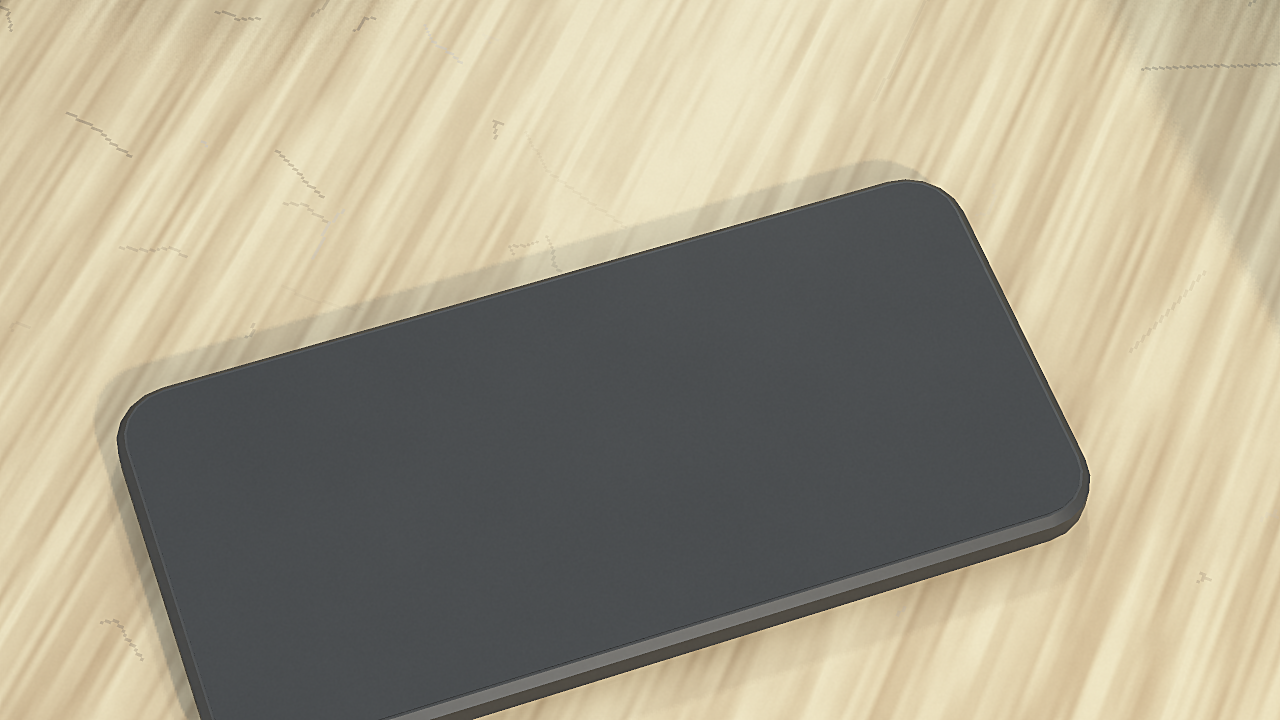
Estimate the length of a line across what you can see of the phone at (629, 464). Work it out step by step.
Physical span ≈ 16.1 cm
Opposite edges: (162, 597), (1031, 350)
Apparent span = √((1031 - 162)² + (597 - 350)²) = 903 px
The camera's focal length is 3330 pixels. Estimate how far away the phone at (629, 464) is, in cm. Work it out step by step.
Depth = focal length · physical span / apparent span = 3330 · 16.1 / 903 = 59.4 cm
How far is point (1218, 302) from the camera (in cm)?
61.5
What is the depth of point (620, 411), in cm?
59.0
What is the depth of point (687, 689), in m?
0.57
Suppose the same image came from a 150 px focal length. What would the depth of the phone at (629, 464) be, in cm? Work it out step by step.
Depth = focal length · physical span / apparent span = 150 · 16.1 / 903 = 2.7 cm
